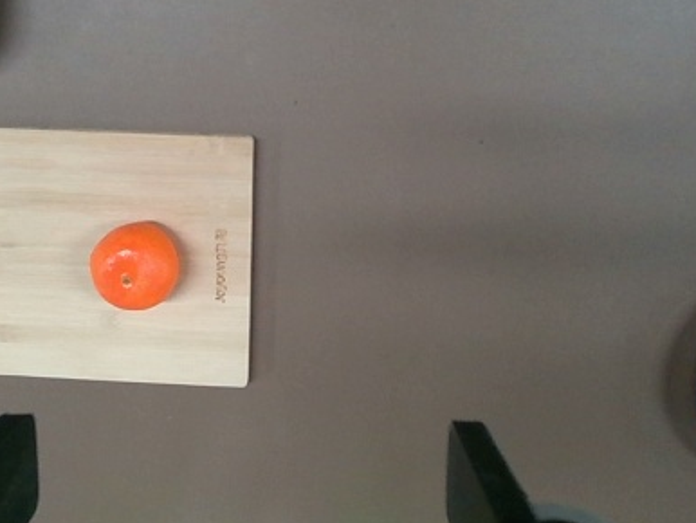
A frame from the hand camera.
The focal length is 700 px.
the orange @ <134, 264> left/right of gripper - Left.
fingers to the orange @ <134, 264> forward along the gripper's pointing direction - 0.412 m.
